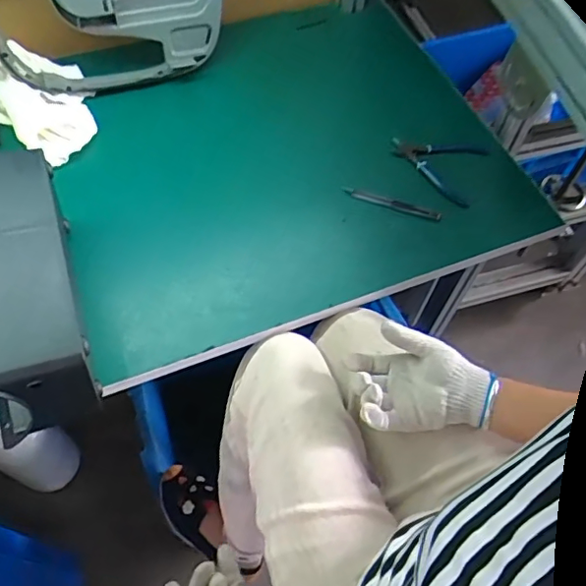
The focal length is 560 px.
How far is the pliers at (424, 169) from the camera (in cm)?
83.5
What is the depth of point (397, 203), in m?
0.778
